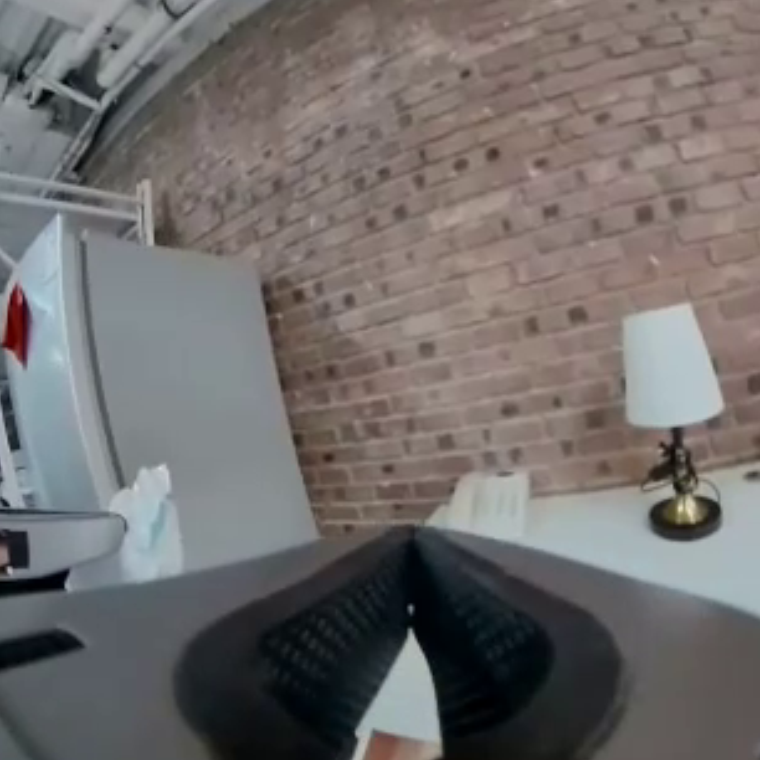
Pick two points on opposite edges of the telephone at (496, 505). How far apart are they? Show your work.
Physical size ≈ 16.3 cm
Opposite edges: (448, 505), (525, 505)
Size in the image = 525 - 448 = 77 px
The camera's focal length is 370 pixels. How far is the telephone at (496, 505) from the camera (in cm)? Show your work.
Distance = focal length * physical size / size in the image = 370 * 16.3 / 77 = 78.3 cm
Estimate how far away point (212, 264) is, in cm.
85.9
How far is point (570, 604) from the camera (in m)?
0.063
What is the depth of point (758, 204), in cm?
63.5
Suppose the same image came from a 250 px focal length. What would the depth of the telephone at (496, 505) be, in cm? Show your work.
Distance = focal length * physical size / size in the image = 250 * 16.3 / 77 = 52.9 cm
